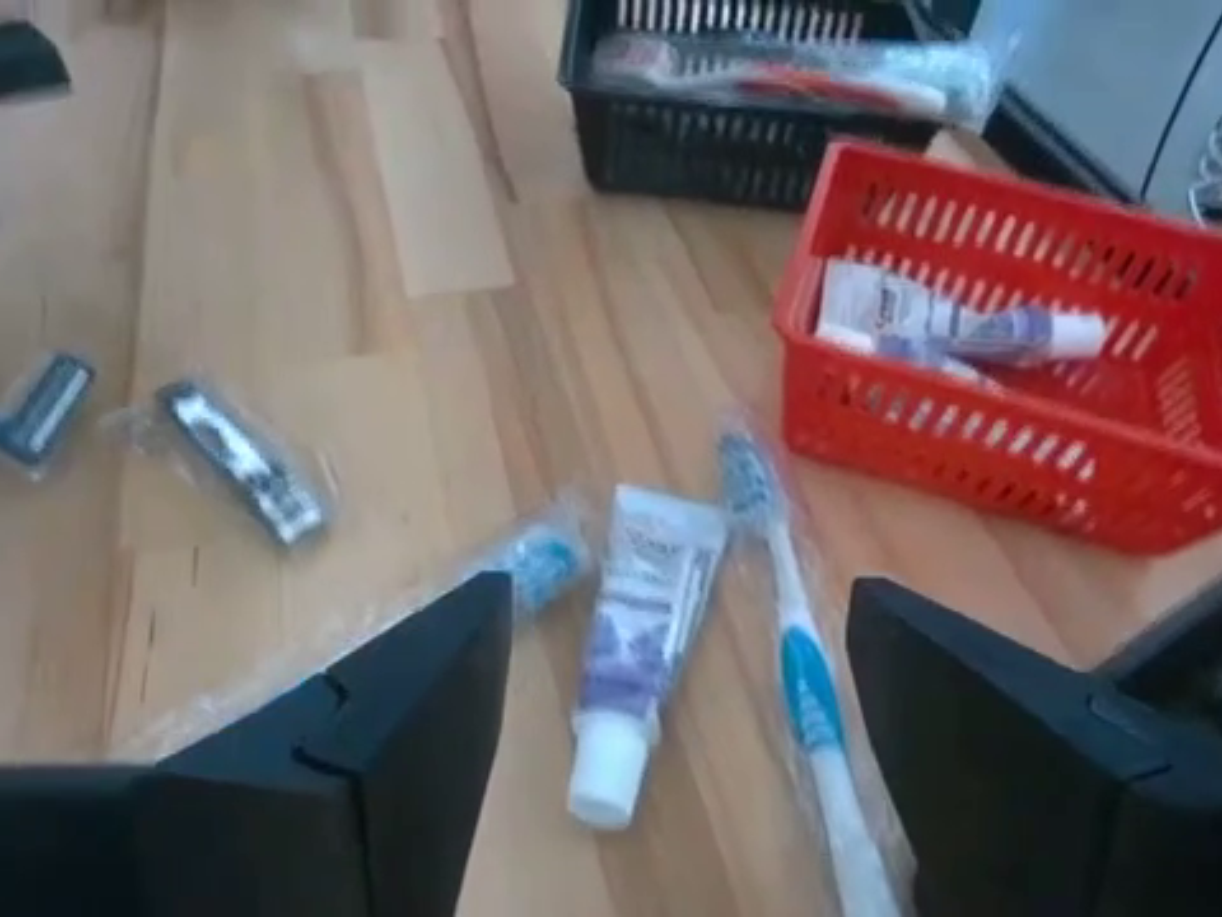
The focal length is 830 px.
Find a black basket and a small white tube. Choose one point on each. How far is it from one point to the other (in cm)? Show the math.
Black basket: at (731, 154), depth ≈ 33.5 cm
Small white tube: at (668, 531), depth ≈ 24.4 cm
Difference across the image ≈ 14.8 cm
Depth difference = 33.5 − 24.4 = 9.1 cm
Straight-line distance = √(difference across the image² + depth difference²) = √(14.8² + 9.1²) = 17.4 cm
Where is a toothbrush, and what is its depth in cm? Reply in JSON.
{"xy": [754, 492], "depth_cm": 24.9}
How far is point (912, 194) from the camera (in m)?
0.295
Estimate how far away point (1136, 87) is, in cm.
226.8
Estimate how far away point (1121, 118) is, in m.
2.147
